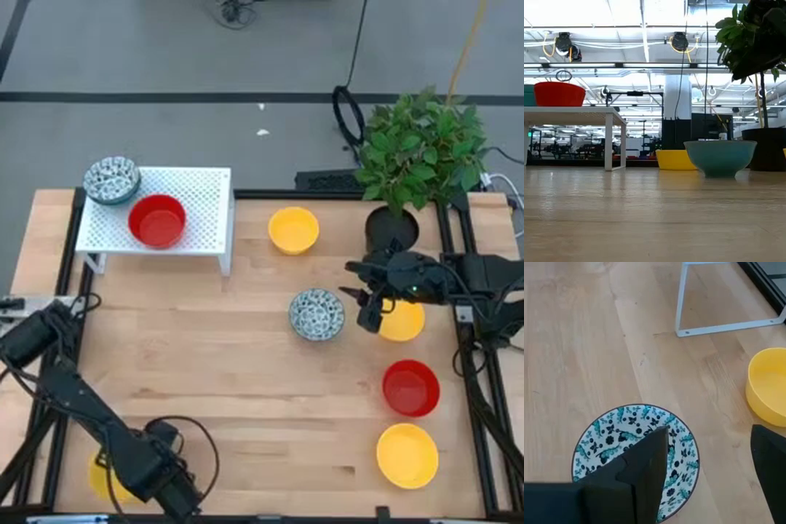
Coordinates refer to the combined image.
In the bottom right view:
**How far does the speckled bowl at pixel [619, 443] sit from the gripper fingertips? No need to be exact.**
19 centimeters

